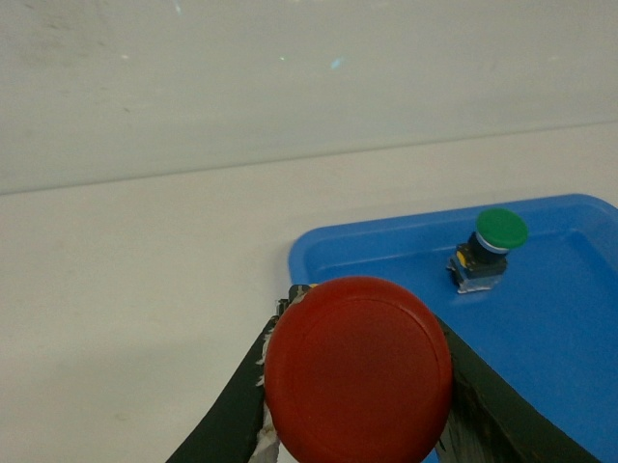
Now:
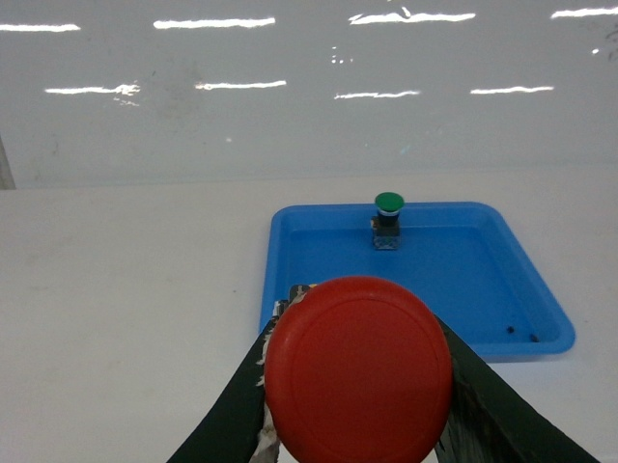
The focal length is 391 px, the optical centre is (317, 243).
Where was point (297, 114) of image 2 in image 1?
[285, 51]
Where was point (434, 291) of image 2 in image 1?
[575, 367]
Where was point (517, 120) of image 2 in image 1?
[591, 49]
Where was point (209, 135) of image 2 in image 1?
[132, 95]
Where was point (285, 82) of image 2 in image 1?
out of view
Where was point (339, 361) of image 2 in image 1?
moved
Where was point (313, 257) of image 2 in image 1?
hidden
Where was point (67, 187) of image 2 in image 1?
out of view
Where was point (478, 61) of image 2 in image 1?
out of view
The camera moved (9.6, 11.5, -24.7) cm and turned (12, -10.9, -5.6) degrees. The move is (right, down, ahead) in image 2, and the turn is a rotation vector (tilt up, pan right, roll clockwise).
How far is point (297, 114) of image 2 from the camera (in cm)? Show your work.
Same point in image 1: (285, 51)
Lens distortion: small
Corrected for the turn = (285, 51) rotated by (-12, 10.9, 5.6) degrees = (373, 145)
Disparity in x = 373 − 297 = 76 px
Pixels from centre = 373 − 317 = 56 px
Depth = (focal length × move right − pixels from centre × move ahead) ÷ disparity = (391 × 9.6 − 56 × (-24.7)) ÷ 76 = (3753.6 − (-1383.2)) ÷ 76 = 5136.8 ÷ 76 = 67.6 cm
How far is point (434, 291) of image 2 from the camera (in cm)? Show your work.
Same point in image 1: (575, 367)
Lens distortion: small
Corrected for the turn = (575, 367) rotated by (-12, 10.9, 5.6) degrees = (717, 536)
Disparity in x = 717 − 434 = 283 px
Pixels from centre = 717 − 317 = 400 px
Depth = (focal length × move right − pixels from centre × move ahead) ÷ disparity = (391 × 9.6 − 400 × (-24.7)) ÷ 283 = (3753.6 − (-9880)) ÷ 283 = 13633.6 ÷ 283 = 48.2 cm
